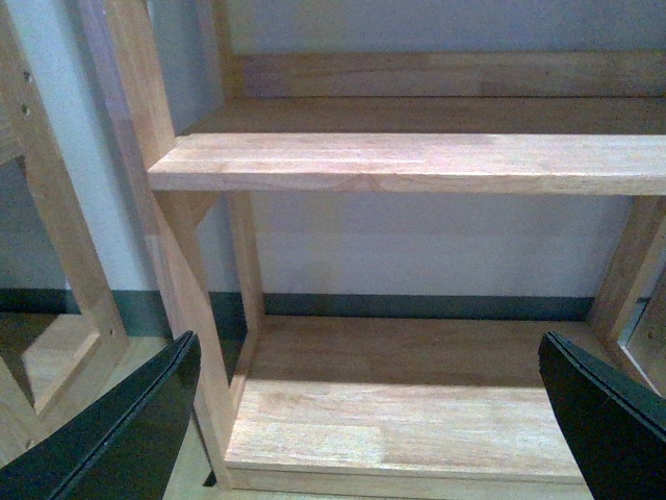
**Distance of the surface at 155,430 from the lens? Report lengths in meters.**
Looks like 0.080 m.

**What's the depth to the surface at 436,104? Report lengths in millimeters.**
505 mm, roughly.

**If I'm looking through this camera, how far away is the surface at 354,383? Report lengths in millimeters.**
The surface at 354,383 sits about 644 mm away.

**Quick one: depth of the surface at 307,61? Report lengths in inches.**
It's roughly 20.9 in from the lens.

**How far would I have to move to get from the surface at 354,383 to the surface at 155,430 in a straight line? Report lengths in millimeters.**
That's roughly 592 mm.

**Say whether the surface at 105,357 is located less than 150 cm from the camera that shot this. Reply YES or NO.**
YES

